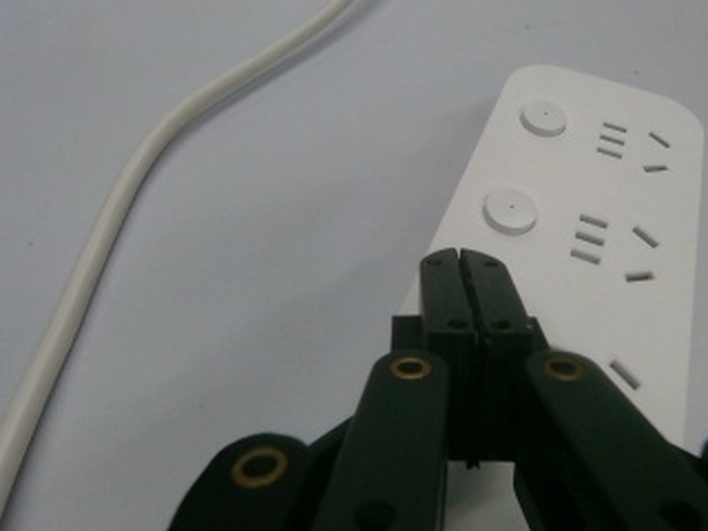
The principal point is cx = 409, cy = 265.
Give the 3D coordinates of the power strip relative to the camera origin, in centimeters, with the axis convention x right, y down, z forward.
(4.7, -1.7, 13.6)
Please state where the round button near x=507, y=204 is relative to the camera as three numbers (x, y, z) in centimeters, using axes x right, y down, z forward.
(2.7, -1.7, 13.3)
